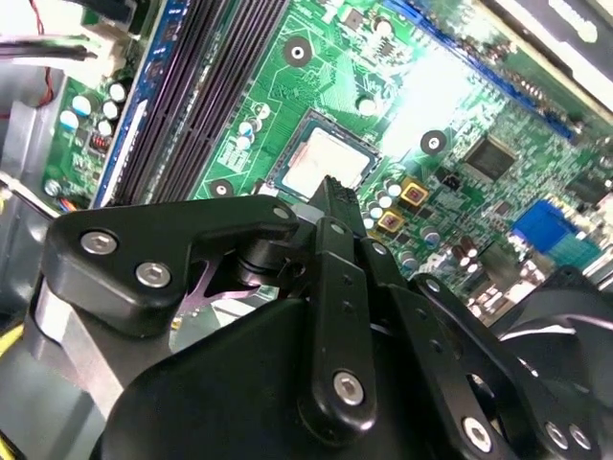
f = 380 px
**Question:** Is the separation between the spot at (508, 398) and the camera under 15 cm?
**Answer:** Yes

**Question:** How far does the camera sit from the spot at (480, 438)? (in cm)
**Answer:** It's 6.6 cm away.

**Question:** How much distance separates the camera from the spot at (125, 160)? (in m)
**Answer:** About 0.172 m from the camera.

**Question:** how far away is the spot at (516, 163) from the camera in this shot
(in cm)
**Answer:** 18.5 cm, roughly.

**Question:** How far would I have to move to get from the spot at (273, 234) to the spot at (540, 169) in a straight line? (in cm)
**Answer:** Roughly 15.1 cm.

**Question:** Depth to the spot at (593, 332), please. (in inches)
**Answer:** Looks like 5.5 in.

